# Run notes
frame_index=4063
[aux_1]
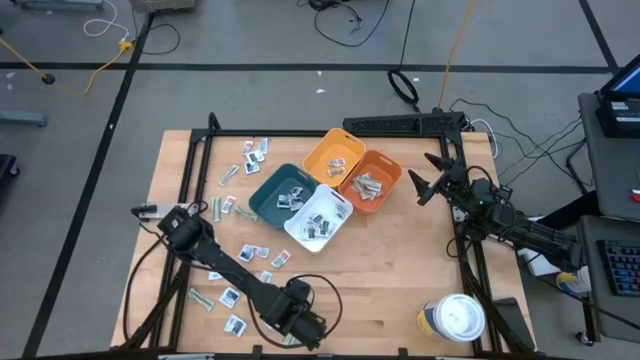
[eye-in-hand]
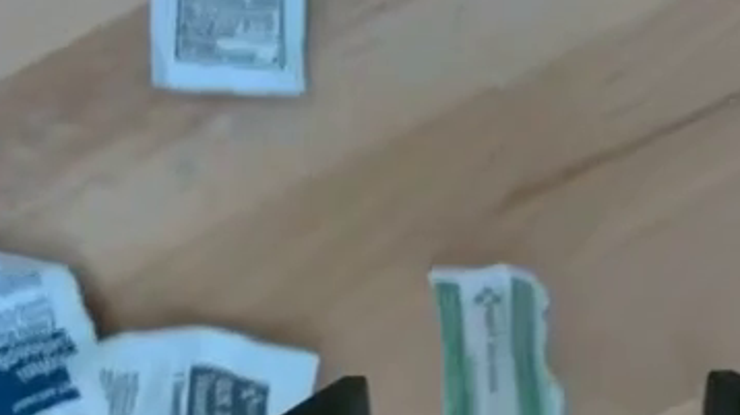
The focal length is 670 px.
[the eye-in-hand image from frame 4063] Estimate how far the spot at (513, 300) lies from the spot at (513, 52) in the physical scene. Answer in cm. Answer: 5.5 centimeters
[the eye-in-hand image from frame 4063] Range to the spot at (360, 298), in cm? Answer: 15.5 centimeters
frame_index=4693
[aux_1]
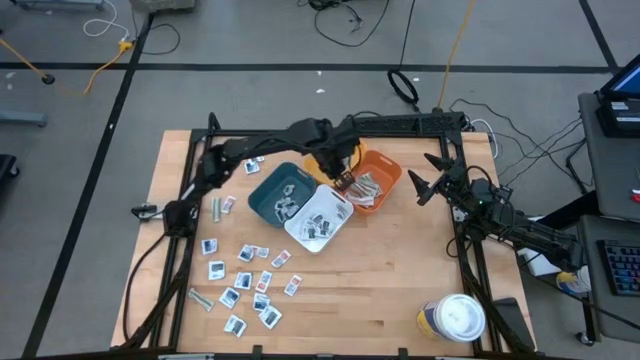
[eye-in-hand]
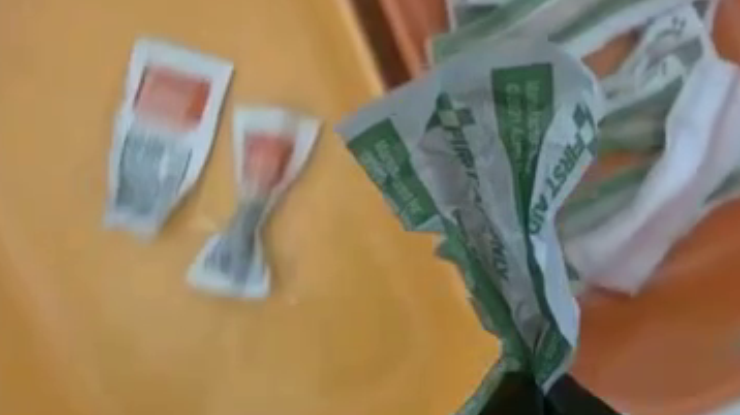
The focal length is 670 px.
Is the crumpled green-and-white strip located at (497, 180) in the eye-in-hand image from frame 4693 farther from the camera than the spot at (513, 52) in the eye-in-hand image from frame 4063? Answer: No
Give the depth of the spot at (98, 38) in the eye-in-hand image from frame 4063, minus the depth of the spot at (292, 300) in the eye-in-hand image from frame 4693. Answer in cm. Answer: -7.6 centimeters
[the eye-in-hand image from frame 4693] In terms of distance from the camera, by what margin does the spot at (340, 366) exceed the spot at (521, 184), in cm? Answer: 12.4 centimeters
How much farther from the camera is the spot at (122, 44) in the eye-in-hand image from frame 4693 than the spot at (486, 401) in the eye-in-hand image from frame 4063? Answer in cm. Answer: 7.6 centimeters
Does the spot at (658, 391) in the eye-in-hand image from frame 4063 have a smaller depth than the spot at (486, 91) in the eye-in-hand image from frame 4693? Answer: No
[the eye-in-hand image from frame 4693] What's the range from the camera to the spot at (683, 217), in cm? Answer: 21.0 centimeters
